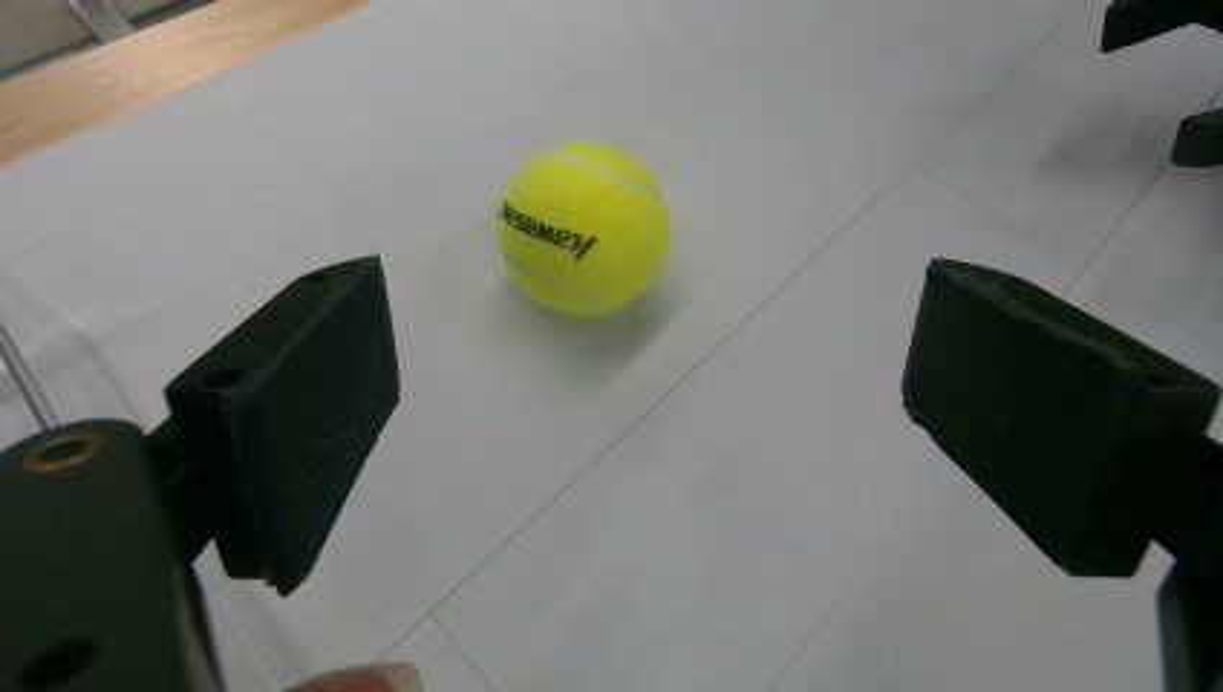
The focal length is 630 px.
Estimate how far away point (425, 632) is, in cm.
19.7
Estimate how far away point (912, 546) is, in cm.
22.1
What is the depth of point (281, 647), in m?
0.193
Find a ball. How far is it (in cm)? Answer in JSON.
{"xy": [581, 226], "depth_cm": 21.4}
